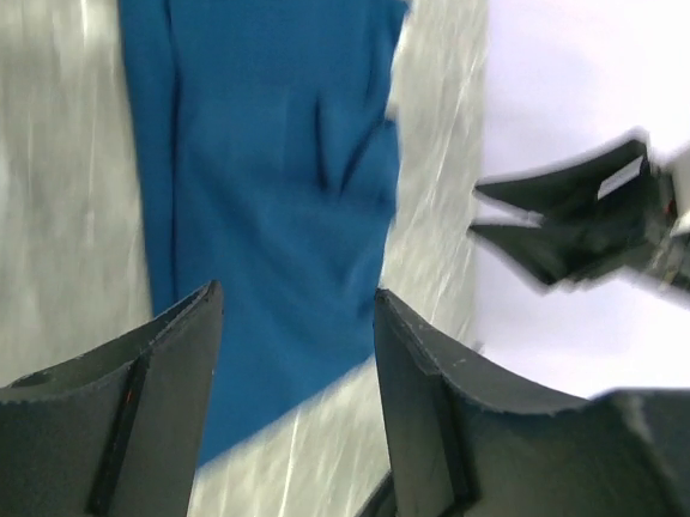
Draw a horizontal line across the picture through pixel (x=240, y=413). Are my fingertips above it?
yes
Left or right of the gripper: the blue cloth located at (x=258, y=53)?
left
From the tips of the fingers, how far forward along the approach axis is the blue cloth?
roughly 20.0 cm
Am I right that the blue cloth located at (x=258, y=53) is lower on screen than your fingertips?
no
